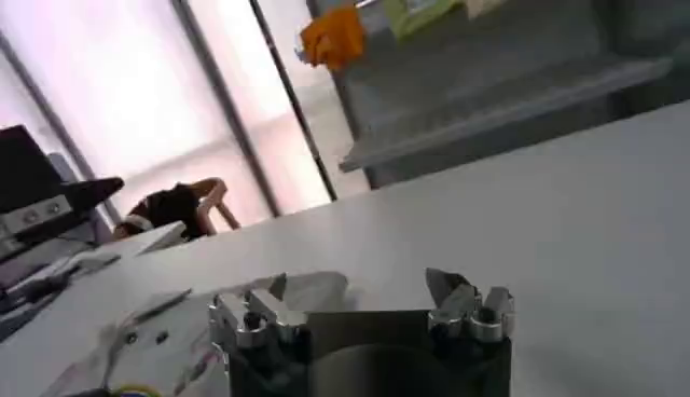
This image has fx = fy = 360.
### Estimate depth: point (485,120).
Roughly 101.1 cm.

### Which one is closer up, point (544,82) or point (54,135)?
Point (544,82).

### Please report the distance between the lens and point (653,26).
Roughly 93.0 cm.

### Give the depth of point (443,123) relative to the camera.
Roughly 114.3 cm.

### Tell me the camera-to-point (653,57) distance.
Roughly 93.7 cm.

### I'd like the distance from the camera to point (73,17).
Roughly 192.3 cm.

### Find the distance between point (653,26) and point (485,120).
Roughly 47.8 cm.

